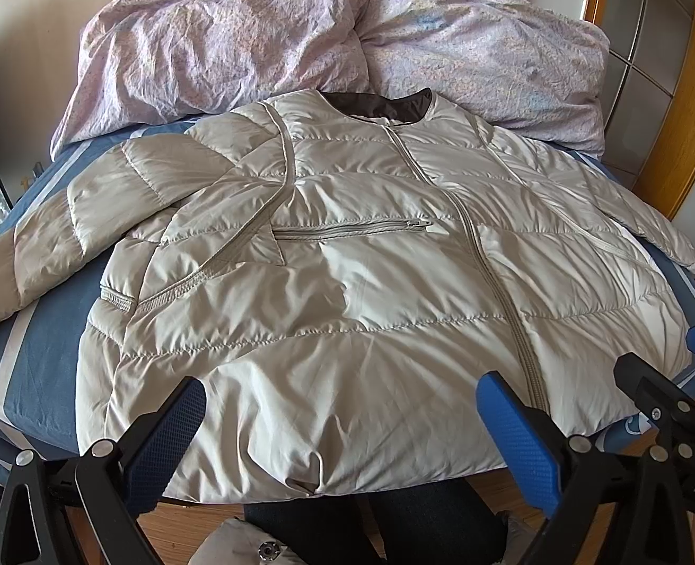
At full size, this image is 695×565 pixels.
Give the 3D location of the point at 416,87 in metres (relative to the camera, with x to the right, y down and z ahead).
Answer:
(0.124, -0.344, 0.496)

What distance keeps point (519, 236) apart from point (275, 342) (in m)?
0.24

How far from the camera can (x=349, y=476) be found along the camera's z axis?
13.1 centimetres

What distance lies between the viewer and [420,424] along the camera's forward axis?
0.473ft

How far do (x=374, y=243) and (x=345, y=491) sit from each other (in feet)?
0.56

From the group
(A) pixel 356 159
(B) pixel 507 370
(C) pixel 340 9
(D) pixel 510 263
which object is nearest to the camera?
(B) pixel 507 370

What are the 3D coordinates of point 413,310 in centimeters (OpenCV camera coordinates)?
(4.1, 1.7, 20.0)

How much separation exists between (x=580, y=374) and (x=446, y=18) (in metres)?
0.59

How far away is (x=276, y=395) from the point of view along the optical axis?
0.490 ft

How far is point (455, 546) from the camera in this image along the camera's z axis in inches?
10.09

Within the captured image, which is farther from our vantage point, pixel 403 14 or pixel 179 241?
pixel 403 14

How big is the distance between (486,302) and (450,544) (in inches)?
11.05

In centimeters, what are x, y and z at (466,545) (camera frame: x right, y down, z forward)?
(13.2, 28.8, 25.3)

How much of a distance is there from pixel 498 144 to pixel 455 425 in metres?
0.46

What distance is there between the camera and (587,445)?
5.9cm

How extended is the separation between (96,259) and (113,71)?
0.41 meters

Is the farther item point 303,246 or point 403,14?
point 403,14

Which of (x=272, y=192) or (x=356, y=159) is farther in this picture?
(x=356, y=159)

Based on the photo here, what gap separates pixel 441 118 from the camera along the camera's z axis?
46.6 cm

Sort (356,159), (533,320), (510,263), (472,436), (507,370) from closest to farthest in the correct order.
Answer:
1. (472,436)
2. (507,370)
3. (533,320)
4. (510,263)
5. (356,159)

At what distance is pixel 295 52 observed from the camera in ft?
1.41

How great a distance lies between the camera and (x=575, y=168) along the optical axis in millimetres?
416

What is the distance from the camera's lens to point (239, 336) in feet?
0.59
